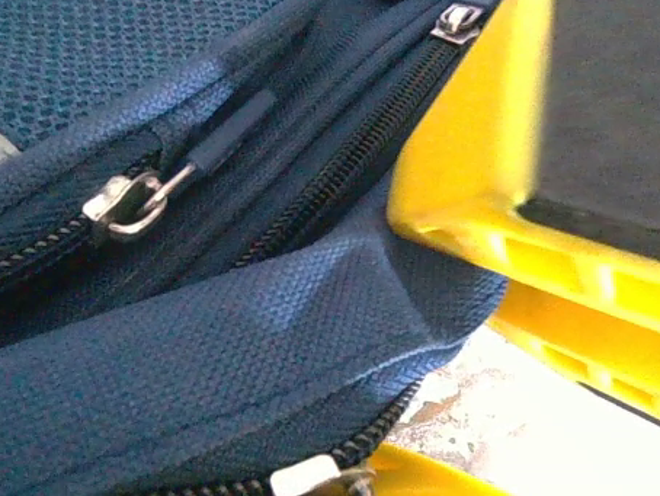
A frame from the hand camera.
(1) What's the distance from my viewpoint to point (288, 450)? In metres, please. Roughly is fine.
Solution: about 0.07 m
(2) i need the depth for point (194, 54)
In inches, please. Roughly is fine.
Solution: about 4 in
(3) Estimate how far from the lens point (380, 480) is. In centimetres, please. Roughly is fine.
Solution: about 7 cm
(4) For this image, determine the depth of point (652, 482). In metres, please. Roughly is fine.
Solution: about 0.20 m
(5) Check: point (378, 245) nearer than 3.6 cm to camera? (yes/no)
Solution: no
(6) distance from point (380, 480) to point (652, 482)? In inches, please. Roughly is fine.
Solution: about 7 in
